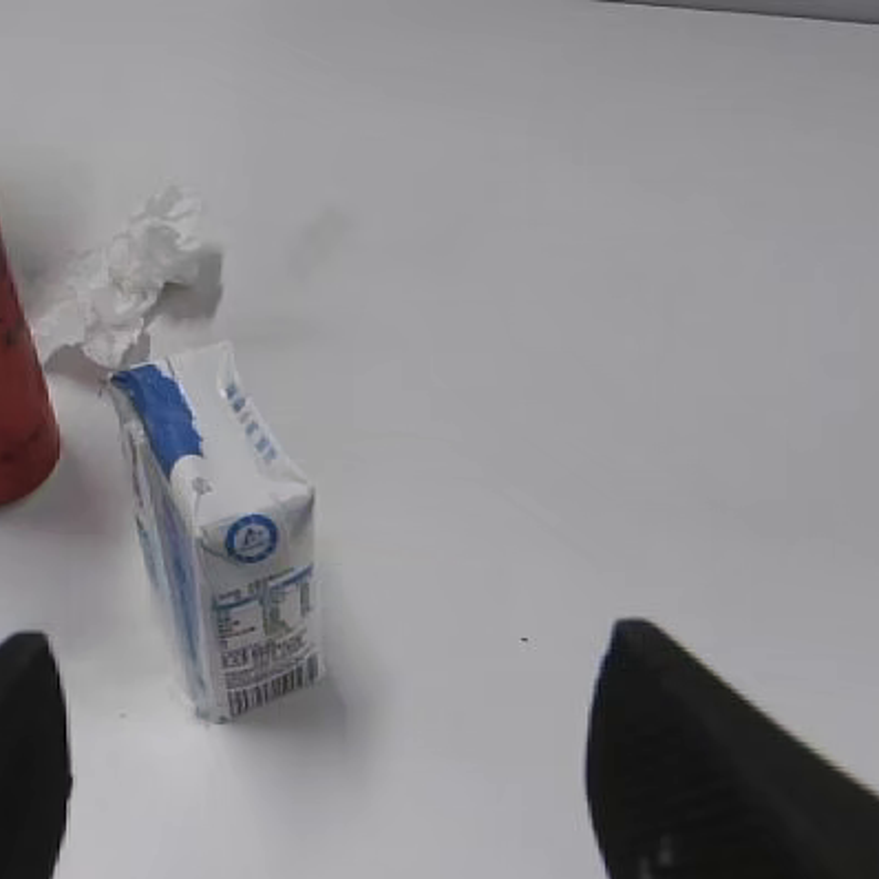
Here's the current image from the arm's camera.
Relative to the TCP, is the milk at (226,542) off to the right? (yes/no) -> No
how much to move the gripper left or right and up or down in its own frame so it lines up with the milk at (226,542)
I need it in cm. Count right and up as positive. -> -2.6, -5.3
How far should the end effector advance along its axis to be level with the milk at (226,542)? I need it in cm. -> 14.6
